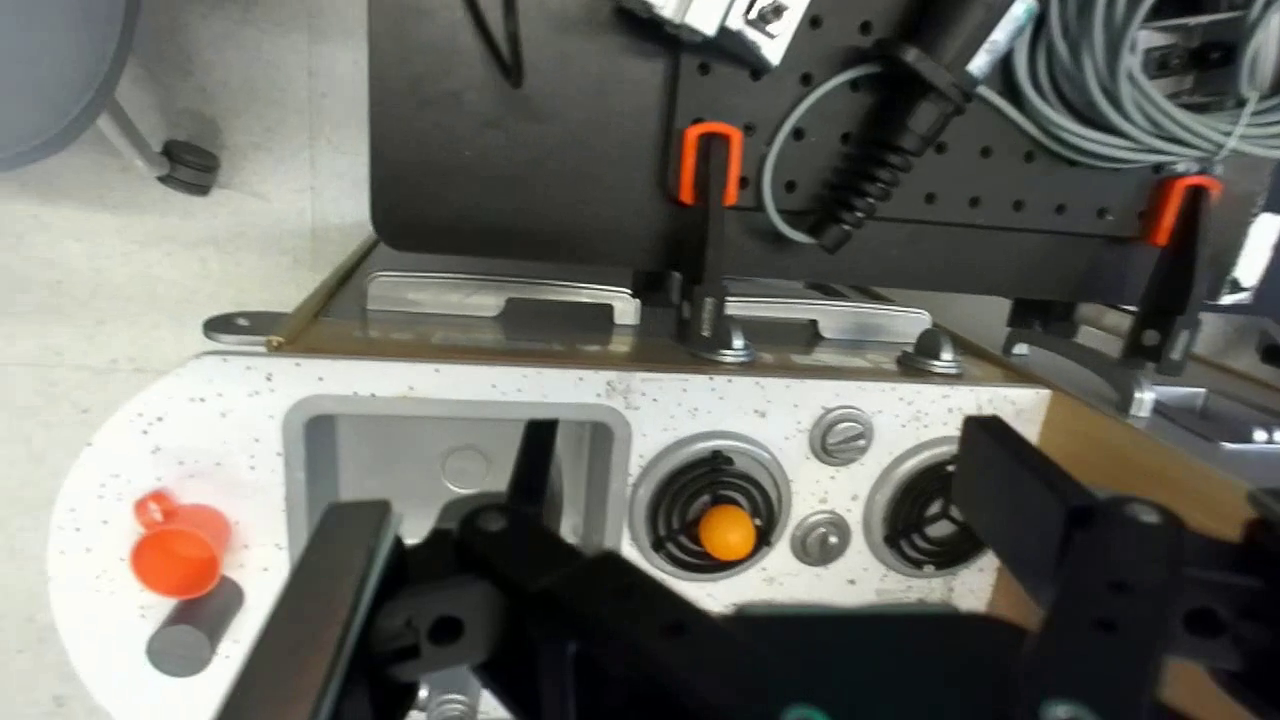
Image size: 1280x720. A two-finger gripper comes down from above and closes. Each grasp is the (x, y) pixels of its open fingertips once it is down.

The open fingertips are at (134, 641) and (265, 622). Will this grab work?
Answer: Yes

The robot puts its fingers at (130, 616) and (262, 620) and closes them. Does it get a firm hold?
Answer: Yes

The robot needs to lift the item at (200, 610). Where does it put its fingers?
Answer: [[128, 579], [240, 569]]

